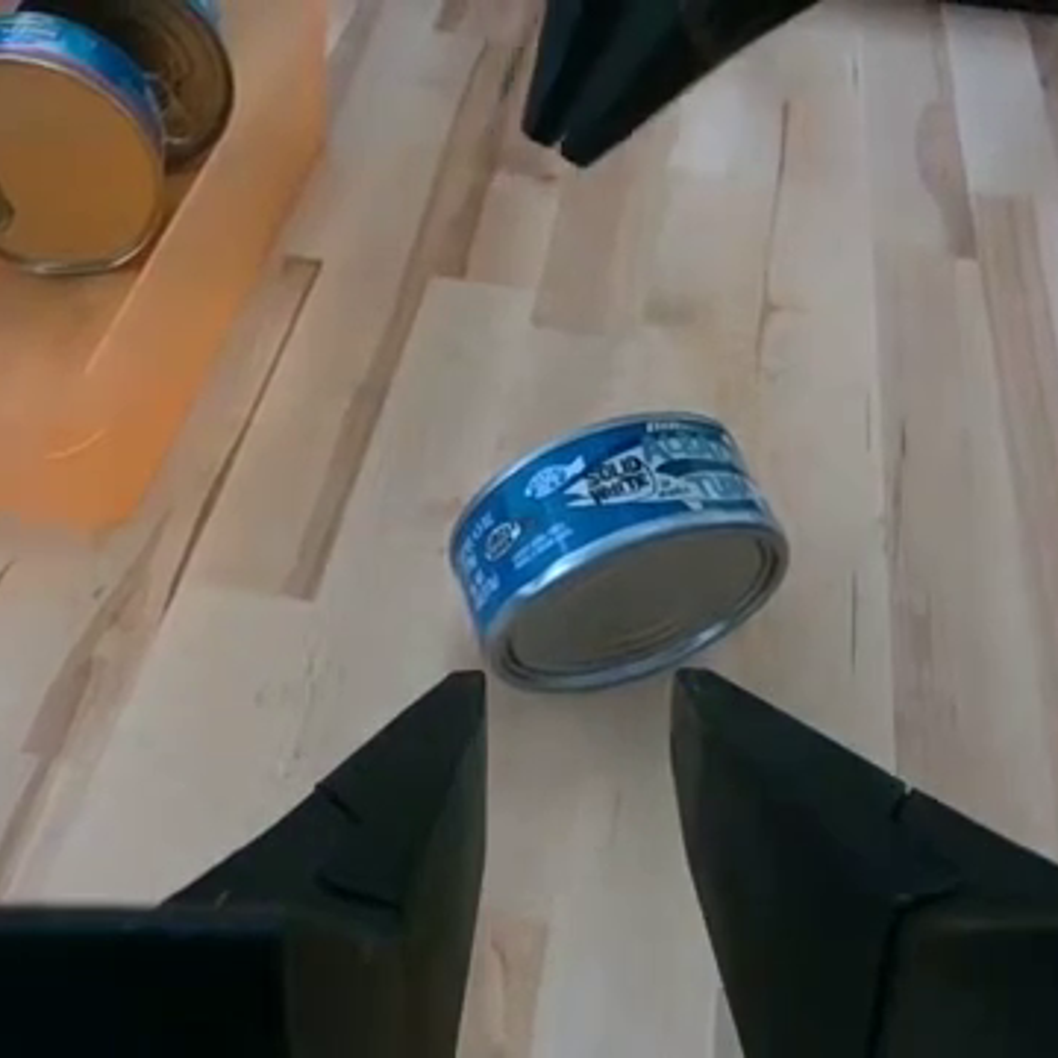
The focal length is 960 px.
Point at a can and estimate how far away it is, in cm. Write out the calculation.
Pixel: (624, 545)
Endpoints: (472, 617), (757, 492)
Size in pixels = sqrt((757 - 472)^2 + (617 - 492)^2) = 311 px
Real size ≈ 7.5 cm
Depth = focal length * real size / size in pixels = 960 * 7.5 / 311 = 23.2 cm
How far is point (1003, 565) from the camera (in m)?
0.31
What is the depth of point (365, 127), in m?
0.44
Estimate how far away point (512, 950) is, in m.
0.24
